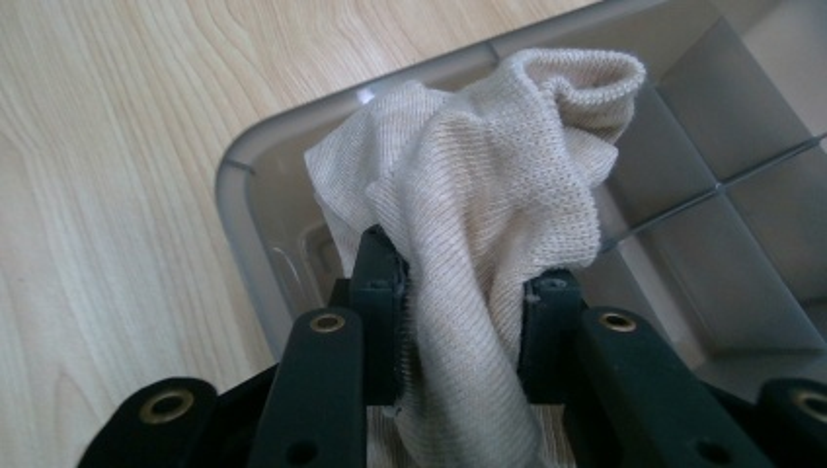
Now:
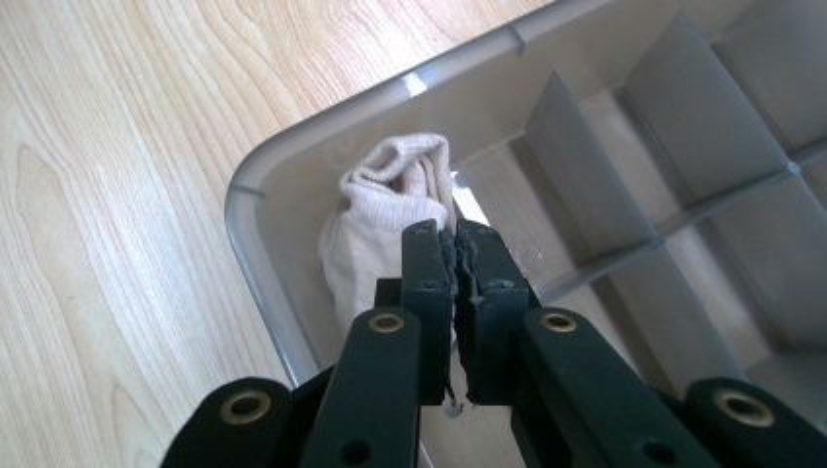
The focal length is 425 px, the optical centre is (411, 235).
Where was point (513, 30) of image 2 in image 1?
[491, 46]
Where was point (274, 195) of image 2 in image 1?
[262, 170]
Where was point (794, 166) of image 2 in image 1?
[720, 186]
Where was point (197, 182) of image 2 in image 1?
[173, 171]
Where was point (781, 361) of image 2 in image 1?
[714, 365]
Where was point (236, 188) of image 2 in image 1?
[229, 163]
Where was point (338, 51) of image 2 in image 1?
[323, 62]
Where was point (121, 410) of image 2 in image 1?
[66, 400]
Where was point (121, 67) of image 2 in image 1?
[104, 56]
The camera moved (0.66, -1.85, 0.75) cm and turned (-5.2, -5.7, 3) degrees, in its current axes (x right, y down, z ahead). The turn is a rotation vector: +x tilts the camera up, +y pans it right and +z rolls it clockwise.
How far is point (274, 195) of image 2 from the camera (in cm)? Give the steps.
In image 1: (262, 170)
Lens distortion: small
With the camera's turn undone = (262, 170) rotated by (5.2, 5.7, -3) degrees = (302, 139)
Disparity in y = 139 - 195 = -56 px
Pixels from centre = 139 - 235 = -96 px
Depth = (focal length * move down - pixels from centre * move ahead) / disparity = (425 * (-1.85) - (-96) * 0.75) / (-56) = (-786.25 - (-72)) / (-56) = -714.25 / (-56) = 12.8 cm
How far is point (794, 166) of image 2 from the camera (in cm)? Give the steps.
In image 1: (720, 186)
Lens distortion: small
With the camera's turn undone = (720, 186) rotated by (5.2, 5.7, -3) degrees = (792, 121)
Disparity in y = 121 - 166 = -45 px
Pixels from centre = 121 - 235 = -114 px
Depth = (focal length * move down - pixels from centre * move ahead) / disparity = (425 * (-1.85) - (-114) * 0.75) / (-45) = (-786.25 - (-85.5)) / (-45) = -700.75 / (-45) = 15.6 cm
